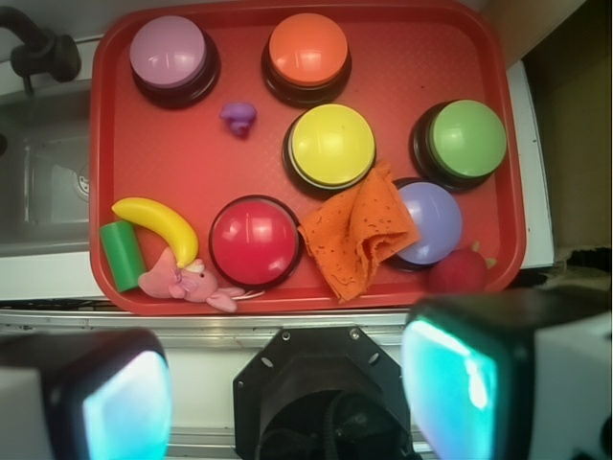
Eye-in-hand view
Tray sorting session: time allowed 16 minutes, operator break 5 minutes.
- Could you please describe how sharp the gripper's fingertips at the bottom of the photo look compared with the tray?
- The fingertips look blurry, while the tray and the things on it are clearer.
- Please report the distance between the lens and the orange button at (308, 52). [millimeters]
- 271 millimeters, roughly.
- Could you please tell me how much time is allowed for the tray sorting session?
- 16 minutes
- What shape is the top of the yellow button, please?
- Round and domed
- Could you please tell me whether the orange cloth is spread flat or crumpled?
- Crumpled
